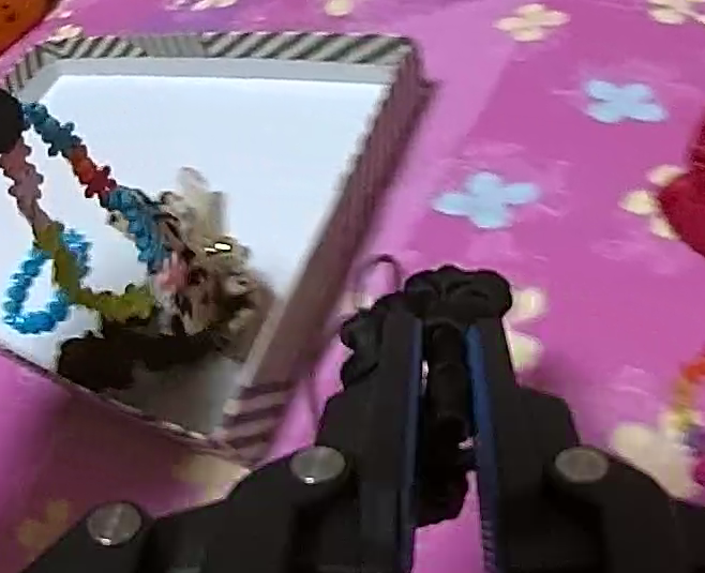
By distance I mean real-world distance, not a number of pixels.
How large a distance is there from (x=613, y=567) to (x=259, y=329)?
23.4cm

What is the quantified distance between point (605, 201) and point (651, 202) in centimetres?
2.1

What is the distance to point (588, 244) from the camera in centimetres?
26.6

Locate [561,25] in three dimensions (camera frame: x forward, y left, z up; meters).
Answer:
(0.355, -0.125, 0.155)

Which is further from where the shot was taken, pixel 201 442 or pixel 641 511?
pixel 201 442

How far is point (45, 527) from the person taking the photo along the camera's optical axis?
26.1cm

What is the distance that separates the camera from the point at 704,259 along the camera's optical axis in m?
0.24

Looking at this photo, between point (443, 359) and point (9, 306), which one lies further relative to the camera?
point (9, 306)

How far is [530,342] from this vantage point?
25.0 cm

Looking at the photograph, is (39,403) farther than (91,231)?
No

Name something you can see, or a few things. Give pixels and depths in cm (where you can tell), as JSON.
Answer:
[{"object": "flower bead string", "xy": [78, 187]}, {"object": "striped box", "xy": [378, 123], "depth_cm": 29.8}, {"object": "black hair tie", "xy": [453, 295]}]

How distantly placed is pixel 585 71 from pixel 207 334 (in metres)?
0.24

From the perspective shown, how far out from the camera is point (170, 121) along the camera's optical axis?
1.300 ft

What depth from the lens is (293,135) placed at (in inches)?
13.98

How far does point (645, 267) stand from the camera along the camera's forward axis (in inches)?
9.91

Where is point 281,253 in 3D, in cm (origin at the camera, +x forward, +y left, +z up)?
(31.1, 3.4, 1.5)

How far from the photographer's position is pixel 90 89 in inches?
17.69

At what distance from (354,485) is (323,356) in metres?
0.19
